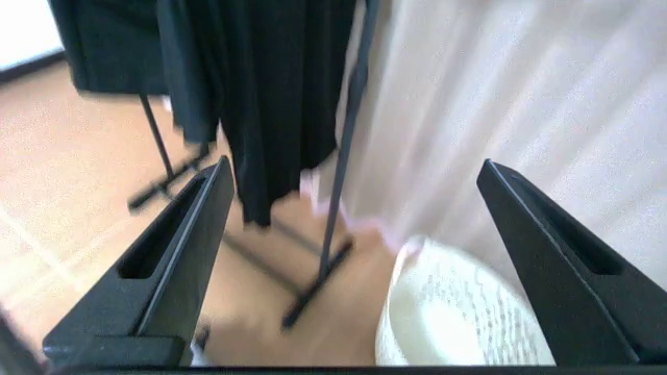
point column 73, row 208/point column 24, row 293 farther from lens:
Point column 73, row 208.
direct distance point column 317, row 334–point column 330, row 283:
17.3 cm.
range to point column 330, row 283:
115.8 cm.
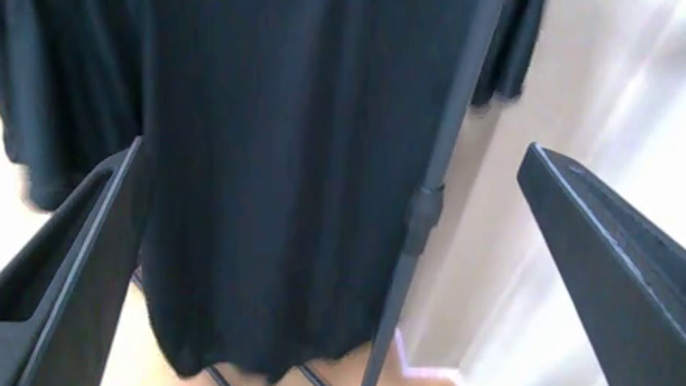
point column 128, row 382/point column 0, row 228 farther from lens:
Point column 0, row 228.
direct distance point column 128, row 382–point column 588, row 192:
120.5 cm.
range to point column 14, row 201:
140.7 cm.
